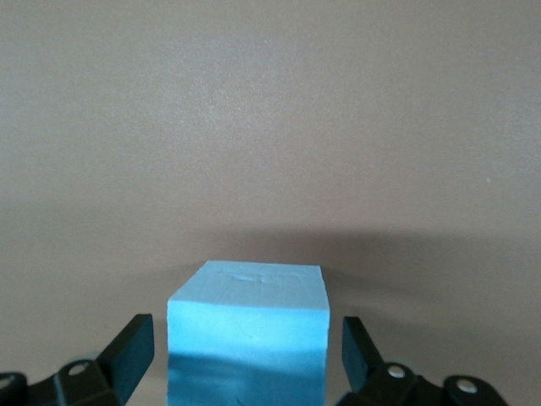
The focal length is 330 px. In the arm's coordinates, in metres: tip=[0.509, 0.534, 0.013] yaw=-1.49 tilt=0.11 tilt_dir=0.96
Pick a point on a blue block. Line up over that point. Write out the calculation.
Blue block: at (248, 316)
Spot straight below the gripper: (251, 323)
Gap right in the picture ≈ 0.006 m
Gap up in the picture ≈ 0.021 m
Picture right, in the arm's axes = (cos(yaw), sin(yaw)) = (cos(-1.49), sin(-1.49)) = (0.081, -0.997)
Picture up, in the arm's axes = (-sin(yaw), cos(yaw)) = (0.997, 0.081)
Move = gap right × picture right + gap up × picture up = 0.006 × (0.081, -0.997) + 0.021 × (0.997, 0.081) = (0.021, -0.004) m
New position = tip + move = (0.509, 0.534) + (0.021, -0.004) = (0.530, 0.530) m
Length of the move = √(0.021² + (-0.004)²) = 0.021 m
Lined up already (within 0.02 m)? 0.021 ≥ 0.02, so no
